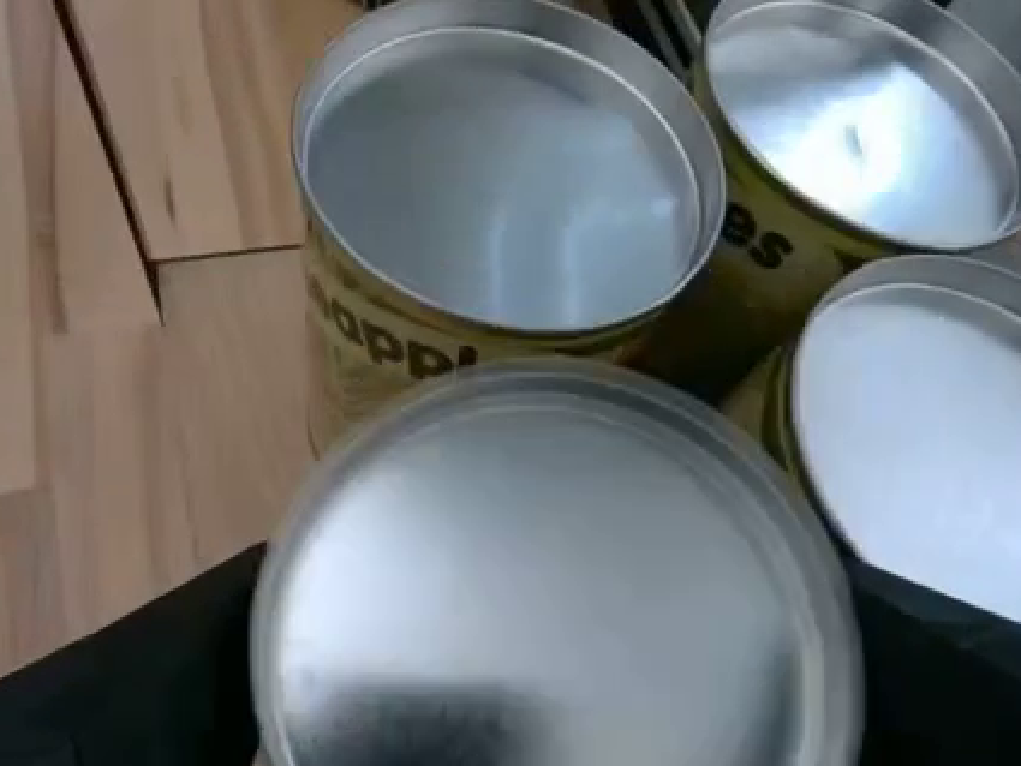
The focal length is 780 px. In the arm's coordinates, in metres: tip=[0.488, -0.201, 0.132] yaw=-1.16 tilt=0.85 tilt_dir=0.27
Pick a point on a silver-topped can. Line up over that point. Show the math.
Silver-topped can: pixel (556, 611)
Where the gripper would land: (553, 567)
Gap right in the picture ≈ -0.005 m
Gap up in the picture ≈ -0.012 m
Picture right, in the arm's axes = (cos(yaw), sin(yaw)) = (cos(-1.16), sin(-1.16)) = (0.399, -0.917)
Picture up, in the arm's axes = (-sin(yaw), cos(yaw)) = (0.917, 0.399)
Move = gap right × picture right + gap up × picture up = -0.005 × (0.399, -0.917) + (-0.012) × (0.917, 0.399) = (-0.013, 0.000) m
New position = tip + move = (0.488, -0.201) + (-0.013, 0.000) = (0.475, -0.201) m
Distance to move = √((-0.013)² + 0.000²) = 0.013 m
Already lined up (within 0.02 m)? 0.013 < 0.02, so yes
